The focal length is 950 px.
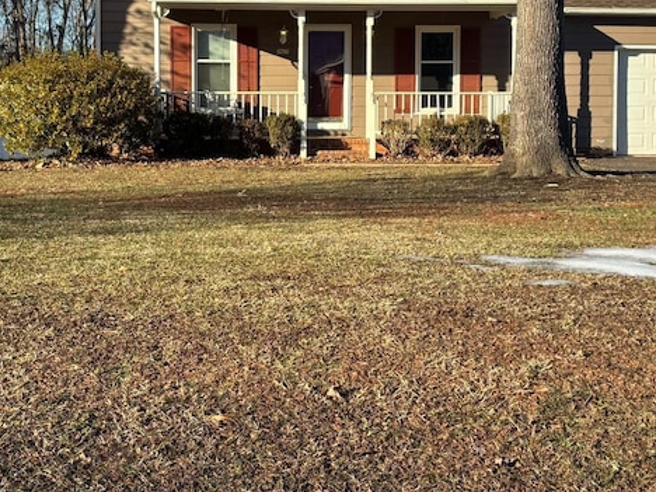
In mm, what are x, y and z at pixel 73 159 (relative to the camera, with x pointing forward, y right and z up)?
(14791, -4010, 1369)

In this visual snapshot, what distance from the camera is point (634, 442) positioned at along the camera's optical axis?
358 centimetres

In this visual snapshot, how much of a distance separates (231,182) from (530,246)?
18.6 ft

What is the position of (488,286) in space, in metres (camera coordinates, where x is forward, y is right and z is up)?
(5.63, 0.92, -0.23)

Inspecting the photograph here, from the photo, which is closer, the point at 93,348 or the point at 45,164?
the point at 93,348

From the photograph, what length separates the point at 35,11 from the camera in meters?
38.7

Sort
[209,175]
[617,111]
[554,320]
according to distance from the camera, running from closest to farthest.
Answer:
[554,320], [209,175], [617,111]

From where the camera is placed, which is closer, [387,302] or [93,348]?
[93,348]

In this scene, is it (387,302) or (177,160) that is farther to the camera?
(177,160)

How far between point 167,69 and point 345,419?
14668 mm

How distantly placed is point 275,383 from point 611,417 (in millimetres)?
1310

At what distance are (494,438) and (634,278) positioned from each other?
2766mm

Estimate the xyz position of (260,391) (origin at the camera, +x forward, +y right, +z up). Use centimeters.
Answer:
(389, -28, -58)

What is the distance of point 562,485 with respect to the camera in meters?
3.28

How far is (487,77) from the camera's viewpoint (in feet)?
59.8

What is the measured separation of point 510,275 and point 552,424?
7.74 feet

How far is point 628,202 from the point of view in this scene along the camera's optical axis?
10.0 m

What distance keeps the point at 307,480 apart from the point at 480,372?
1.18 meters

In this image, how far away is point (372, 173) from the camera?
528 inches

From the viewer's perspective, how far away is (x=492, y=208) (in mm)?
9468

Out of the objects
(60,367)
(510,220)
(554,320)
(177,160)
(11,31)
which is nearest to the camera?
(60,367)

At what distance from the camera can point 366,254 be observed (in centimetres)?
661

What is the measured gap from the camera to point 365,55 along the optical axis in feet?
59.2
